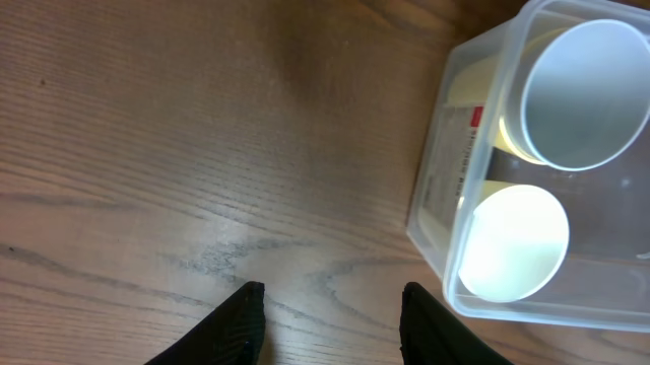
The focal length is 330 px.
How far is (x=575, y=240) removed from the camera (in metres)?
0.322

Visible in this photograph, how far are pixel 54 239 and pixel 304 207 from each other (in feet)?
0.630

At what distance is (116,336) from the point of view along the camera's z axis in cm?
27.4

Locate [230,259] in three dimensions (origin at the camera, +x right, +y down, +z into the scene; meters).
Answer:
(-0.080, 0.060, 0.273)

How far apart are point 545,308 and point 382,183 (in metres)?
0.228

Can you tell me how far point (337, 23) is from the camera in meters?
0.244

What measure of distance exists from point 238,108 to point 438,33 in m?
0.166

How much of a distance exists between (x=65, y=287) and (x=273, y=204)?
0.579 ft

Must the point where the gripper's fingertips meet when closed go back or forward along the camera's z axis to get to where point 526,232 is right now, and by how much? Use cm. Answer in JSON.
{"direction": "forward", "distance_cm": 11.1}

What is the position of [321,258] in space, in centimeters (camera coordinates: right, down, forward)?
(-0.5, 6.2, 28.6)

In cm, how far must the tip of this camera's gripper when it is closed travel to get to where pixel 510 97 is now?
15.5

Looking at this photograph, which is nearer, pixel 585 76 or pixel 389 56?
pixel 585 76

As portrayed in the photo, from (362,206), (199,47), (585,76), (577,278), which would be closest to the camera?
(585,76)

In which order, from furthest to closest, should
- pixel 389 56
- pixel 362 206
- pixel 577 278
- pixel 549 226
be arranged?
pixel 577 278
pixel 362 206
pixel 389 56
pixel 549 226

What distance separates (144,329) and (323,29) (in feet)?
0.928

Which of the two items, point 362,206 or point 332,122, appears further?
point 362,206

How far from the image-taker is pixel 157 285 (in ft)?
0.883

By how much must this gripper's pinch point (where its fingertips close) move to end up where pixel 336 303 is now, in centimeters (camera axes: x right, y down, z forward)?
(1.0, 7.3, 20.3)

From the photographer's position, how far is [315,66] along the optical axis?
0.248m

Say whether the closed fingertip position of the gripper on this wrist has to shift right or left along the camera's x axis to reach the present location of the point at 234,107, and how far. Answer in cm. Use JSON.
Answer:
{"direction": "left", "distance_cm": 6.9}

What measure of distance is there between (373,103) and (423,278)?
6.54 inches

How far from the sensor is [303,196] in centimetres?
27.1

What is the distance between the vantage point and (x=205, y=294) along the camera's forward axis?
10.92 inches

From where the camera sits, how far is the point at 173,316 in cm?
27.8

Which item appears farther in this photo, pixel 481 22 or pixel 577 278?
pixel 577 278

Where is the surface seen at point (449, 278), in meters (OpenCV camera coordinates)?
(0.071, 0.054, 0.191)

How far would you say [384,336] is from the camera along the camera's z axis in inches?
12.38
